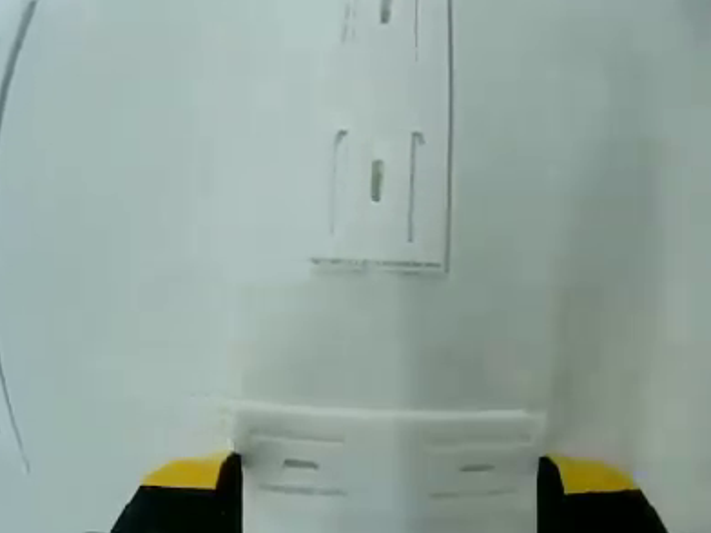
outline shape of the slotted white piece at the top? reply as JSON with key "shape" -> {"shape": "rectangle"}
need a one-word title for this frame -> Gripper
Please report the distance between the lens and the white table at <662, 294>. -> 109 mm
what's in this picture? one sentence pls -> Two black and yellow gripper fingers sit either side of a white slotted piece, with another white slotted piece further up on a white surface.
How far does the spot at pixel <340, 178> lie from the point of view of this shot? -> 118 mm
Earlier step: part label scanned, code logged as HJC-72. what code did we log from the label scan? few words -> Label code HJC-72
